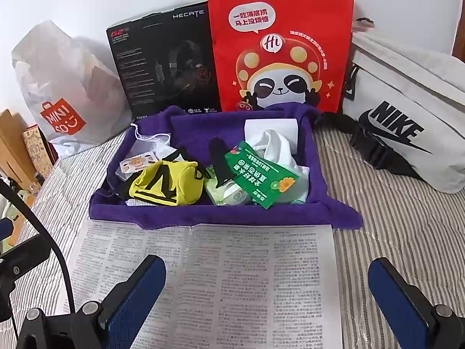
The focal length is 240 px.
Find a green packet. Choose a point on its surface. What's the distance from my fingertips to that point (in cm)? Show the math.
Where the fingertips would meet: pixel (269, 255), depth ≈ 12.9 cm
Green packet: pixel (263, 178), depth ≈ 29.8 cm
Ahead = object depth - fingertip depth = 29.8 - 12.9 = 16.9 cm
Right of the fingertips ≈ -0.6 cm
Down from the fingertips ≈ -5.0 cm
Total distance = √(ahead² + right² + down²) = √(16.9² + (-0.6)² + (-5.0)²) = 17.6 cm
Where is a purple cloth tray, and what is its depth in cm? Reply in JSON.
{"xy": [192, 131], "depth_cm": 41.1}
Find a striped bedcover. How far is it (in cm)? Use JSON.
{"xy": [431, 234], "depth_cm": 28.1}
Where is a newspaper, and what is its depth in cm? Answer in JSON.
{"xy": [237, 344], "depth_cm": 20.6}
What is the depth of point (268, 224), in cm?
29.5
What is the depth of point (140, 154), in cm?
37.1
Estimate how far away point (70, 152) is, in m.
0.413
